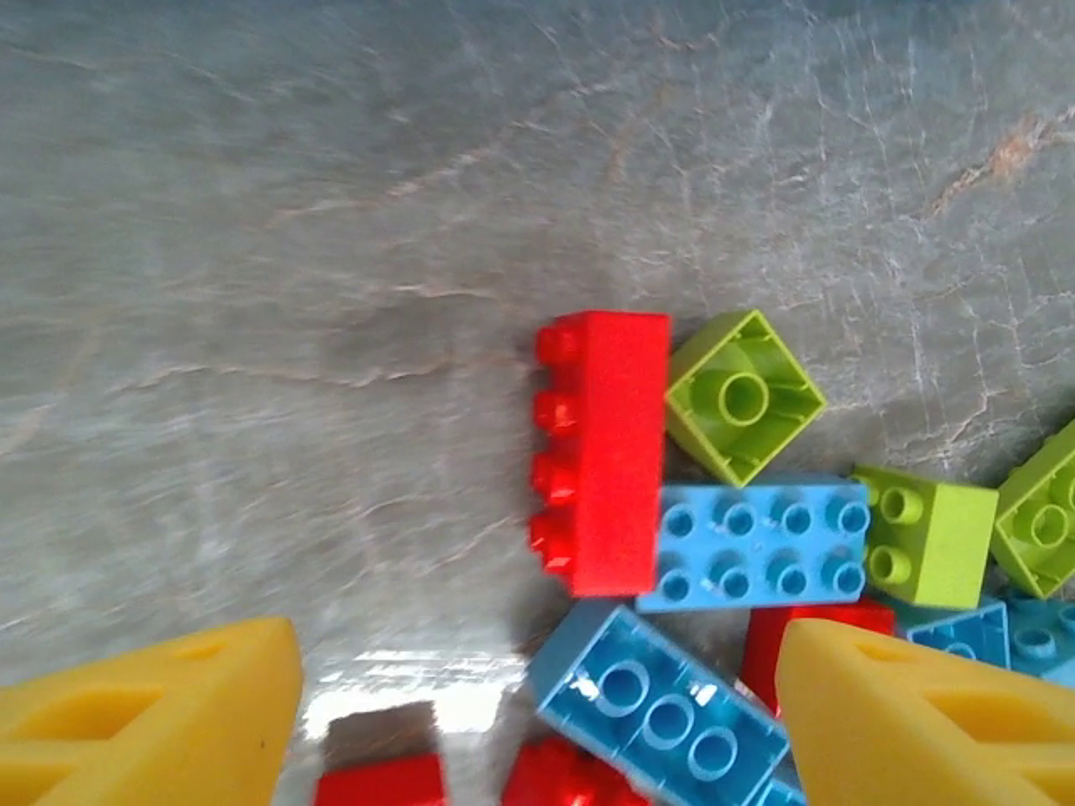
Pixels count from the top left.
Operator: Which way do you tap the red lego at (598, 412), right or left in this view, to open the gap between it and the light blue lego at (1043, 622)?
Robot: left
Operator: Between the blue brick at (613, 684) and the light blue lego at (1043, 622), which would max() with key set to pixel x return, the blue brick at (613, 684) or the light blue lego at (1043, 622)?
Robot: the light blue lego
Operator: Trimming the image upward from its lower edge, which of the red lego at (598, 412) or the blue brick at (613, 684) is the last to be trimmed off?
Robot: the red lego
